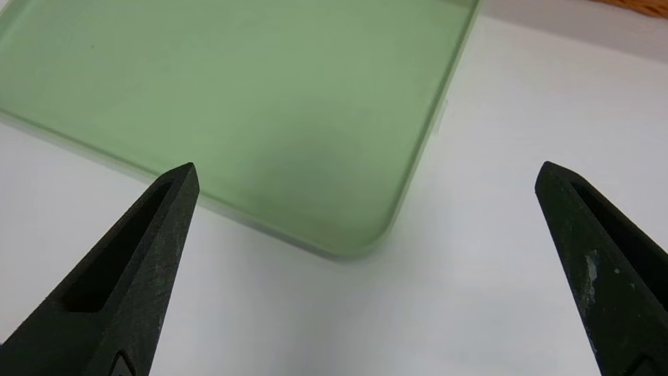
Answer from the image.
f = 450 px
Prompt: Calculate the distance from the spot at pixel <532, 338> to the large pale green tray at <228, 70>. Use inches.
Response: 11.5 inches.

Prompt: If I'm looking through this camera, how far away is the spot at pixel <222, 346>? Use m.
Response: 0.284 metres.

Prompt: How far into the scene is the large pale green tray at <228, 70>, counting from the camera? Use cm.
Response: 35.7 centimetres.

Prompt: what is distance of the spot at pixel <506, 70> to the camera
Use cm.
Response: 34.0 centimetres.

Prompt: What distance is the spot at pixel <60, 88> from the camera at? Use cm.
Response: 36.5 centimetres.

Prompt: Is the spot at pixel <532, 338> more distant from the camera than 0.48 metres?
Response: No.

